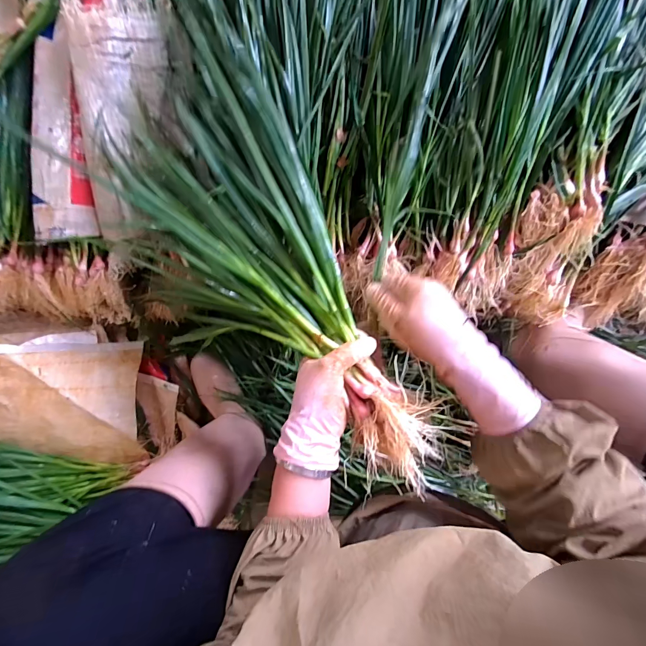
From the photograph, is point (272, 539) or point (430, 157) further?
point (430, 157)

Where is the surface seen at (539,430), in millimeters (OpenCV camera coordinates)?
(189, 97, 307)

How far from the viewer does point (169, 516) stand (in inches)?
13.37

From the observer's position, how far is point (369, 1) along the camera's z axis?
18.40 inches

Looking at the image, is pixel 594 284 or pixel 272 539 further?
pixel 594 284

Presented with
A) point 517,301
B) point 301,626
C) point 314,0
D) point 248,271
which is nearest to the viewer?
point 301,626

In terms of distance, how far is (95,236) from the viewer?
0.499 meters

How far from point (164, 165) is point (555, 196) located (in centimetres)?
52.1

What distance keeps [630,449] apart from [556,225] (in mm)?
302

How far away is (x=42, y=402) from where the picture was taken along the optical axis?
1.896 ft

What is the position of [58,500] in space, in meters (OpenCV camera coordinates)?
(-0.504, 0.338, 0.579)

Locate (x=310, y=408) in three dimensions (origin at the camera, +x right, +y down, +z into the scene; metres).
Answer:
(-0.015, 0.085, 0.327)

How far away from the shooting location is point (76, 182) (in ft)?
1.592

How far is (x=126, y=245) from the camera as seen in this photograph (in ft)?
1.594

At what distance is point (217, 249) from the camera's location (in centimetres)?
38.3

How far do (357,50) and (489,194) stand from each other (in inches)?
10.07

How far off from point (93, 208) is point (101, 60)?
190 mm

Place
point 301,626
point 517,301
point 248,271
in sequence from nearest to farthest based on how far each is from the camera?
1. point 301,626
2. point 248,271
3. point 517,301

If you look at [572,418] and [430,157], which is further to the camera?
[430,157]

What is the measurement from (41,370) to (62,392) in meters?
0.054

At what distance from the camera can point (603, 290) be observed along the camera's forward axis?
0.629 m

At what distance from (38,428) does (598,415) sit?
856 millimetres

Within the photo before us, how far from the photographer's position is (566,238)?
20.26 inches
